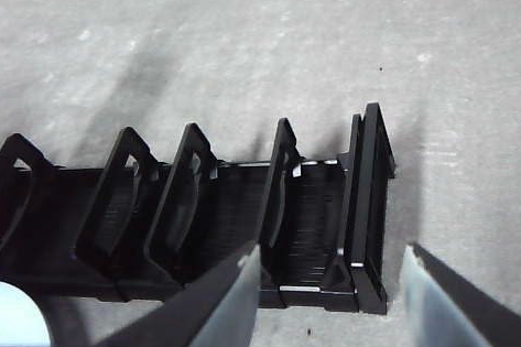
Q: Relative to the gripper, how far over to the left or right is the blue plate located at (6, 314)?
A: 25.4 centimeters left.
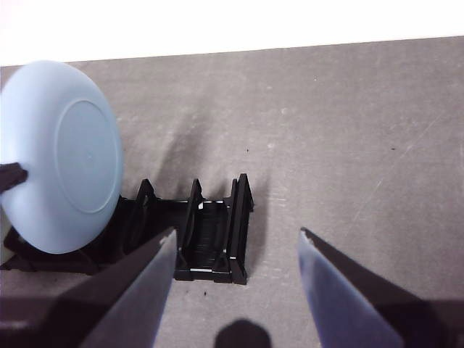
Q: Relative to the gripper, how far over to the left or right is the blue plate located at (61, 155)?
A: 16.5 centimeters left.
